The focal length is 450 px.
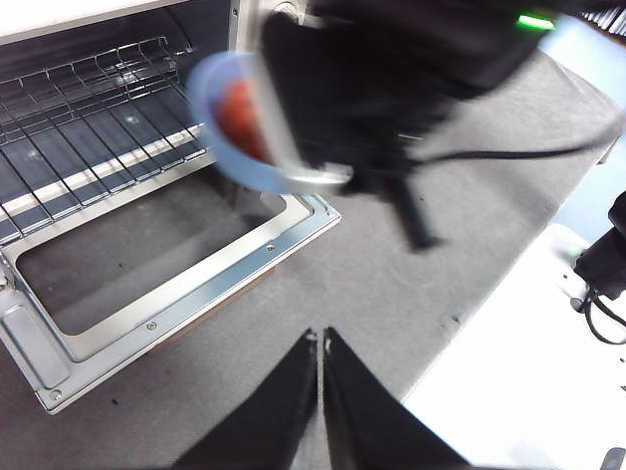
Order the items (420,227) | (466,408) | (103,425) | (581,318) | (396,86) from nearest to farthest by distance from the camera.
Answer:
(396,86) → (420,227) → (103,425) → (466,408) → (581,318)

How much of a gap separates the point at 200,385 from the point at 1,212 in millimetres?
219

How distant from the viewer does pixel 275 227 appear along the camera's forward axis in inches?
17.04

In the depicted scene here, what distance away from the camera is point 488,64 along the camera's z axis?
172 millimetres

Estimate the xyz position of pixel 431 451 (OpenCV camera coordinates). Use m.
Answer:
(0.018, 0.032, 0.067)

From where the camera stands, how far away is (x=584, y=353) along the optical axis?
18.64 inches

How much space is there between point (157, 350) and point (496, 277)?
1.198 feet

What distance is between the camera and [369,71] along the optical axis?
0.614 feet

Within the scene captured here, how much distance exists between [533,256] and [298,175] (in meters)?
0.430

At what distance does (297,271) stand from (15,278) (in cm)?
23.7

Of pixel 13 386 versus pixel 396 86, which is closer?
pixel 396 86

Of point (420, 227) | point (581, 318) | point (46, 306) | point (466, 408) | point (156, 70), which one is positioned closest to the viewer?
point (420, 227)

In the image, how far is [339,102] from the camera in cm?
19.4

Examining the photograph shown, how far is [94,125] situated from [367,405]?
1.665 ft

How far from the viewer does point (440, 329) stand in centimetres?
45.5

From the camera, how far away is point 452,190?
58.1 centimetres

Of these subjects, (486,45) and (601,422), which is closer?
(486,45)

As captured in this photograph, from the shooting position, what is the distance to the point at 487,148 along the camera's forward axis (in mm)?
649

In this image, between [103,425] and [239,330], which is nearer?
[103,425]

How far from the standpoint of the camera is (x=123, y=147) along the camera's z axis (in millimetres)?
485

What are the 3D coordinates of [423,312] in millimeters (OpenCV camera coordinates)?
(114, 79, 464)

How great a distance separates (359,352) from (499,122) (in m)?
0.463

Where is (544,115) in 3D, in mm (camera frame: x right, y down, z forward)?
(380, -197, 738)
